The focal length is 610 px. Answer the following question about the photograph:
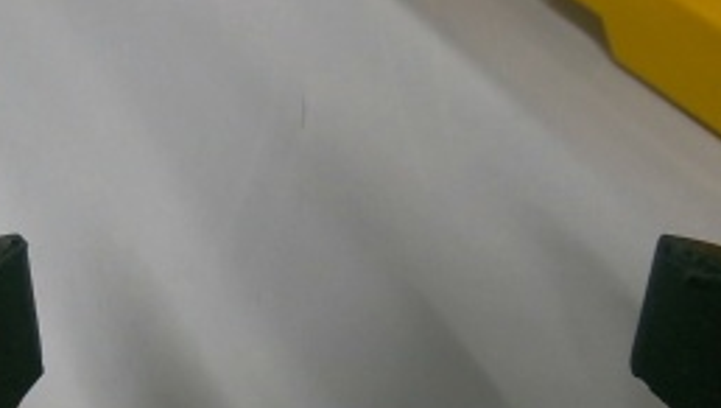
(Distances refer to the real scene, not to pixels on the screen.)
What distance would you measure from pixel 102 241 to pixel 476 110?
96 millimetres

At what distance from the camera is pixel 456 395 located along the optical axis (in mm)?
120

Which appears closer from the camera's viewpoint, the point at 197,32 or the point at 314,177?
the point at 314,177

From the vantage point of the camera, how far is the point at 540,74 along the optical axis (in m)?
0.17

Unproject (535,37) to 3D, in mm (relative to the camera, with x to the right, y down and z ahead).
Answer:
(46, -44, 173)

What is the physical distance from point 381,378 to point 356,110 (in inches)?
2.69

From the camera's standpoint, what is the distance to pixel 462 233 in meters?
0.14

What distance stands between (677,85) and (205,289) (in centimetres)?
12.1

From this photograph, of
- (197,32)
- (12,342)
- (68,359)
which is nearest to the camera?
(12,342)

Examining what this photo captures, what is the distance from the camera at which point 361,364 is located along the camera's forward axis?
4.78 inches

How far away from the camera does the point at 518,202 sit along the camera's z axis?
144mm

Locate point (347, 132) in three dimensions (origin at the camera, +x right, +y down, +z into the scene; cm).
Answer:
(-0.4, -1.7, 15.2)

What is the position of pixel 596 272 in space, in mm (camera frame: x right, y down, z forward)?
(50, 15, 136)

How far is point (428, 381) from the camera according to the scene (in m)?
0.12

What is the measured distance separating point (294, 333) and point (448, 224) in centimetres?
4.3

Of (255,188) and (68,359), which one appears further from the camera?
(255,188)

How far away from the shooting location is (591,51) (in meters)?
0.17

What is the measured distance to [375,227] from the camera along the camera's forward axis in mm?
138

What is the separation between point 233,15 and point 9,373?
0.12 meters

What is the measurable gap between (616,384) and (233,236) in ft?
0.28

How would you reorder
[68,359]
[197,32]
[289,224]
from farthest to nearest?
[197,32] → [289,224] → [68,359]

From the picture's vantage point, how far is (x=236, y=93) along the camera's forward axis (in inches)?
6.14

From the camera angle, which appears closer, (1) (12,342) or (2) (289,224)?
(1) (12,342)
